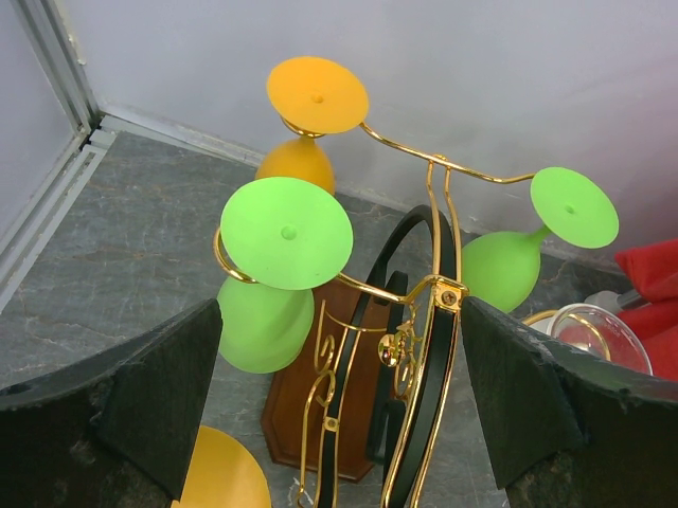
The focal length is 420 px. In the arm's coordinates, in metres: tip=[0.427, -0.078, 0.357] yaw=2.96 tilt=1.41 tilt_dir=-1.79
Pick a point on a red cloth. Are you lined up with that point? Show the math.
Red cloth: at (650, 267)
Going straight down, the gripper lands at: (271, 429)
Error right in the picture ≈ 0.365 m
Error up in the picture ≈ 0.140 m
Picture right, in the arm's axes = (cos(yaw), sin(yaw)) = (cos(2.96), sin(2.96)) = (-0.984, 0.181)
Picture up, in the arm's axes = (-sin(yaw), cos(yaw)) = (-0.181, -0.984)
Move = error right * picture right + error up * picture up = 0.365 * (-0.984, 0.181) + 0.140 * (-0.181, -0.984) = (-0.384, -0.072) m
New position = tip + move = (0.427, -0.078) + (-0.384, -0.072) = (0.043, -0.150) m
Distance to move = sqrt((-0.384)^2 + (-0.072)^2) = 0.391 m
Lined up (within 0.02 m)? 0.391 >= 0.02, so no
